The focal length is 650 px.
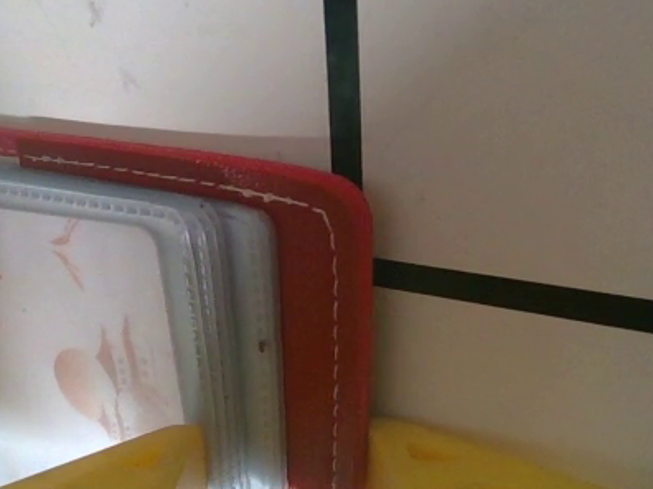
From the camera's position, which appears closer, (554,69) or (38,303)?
(554,69)

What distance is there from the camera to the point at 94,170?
0.090 m

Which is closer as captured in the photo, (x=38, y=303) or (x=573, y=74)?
(x=573, y=74)

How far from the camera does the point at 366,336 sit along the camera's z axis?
0.270ft

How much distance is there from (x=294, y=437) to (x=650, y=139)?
2.24 inches

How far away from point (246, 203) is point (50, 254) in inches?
1.32

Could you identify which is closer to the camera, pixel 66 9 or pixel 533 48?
pixel 533 48

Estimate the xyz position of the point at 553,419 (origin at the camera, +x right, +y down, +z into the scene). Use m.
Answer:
(0.027, 0.021, 0.081)

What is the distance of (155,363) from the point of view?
9.1 centimetres

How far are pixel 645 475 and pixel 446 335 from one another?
0.027m

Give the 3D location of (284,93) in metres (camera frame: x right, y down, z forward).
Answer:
(-0.005, -0.018, 0.077)

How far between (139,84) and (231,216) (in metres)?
0.023

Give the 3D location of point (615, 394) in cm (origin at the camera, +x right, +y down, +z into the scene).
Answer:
(3.2, 1.7, 7.6)

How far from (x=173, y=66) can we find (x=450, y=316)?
1.84 inches

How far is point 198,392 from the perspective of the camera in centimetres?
8.9

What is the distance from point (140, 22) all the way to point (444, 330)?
0.055 metres

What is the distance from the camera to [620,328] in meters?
0.073

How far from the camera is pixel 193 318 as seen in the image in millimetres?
85

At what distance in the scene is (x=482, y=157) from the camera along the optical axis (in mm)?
71

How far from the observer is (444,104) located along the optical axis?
70mm

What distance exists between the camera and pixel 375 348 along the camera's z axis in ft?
0.287
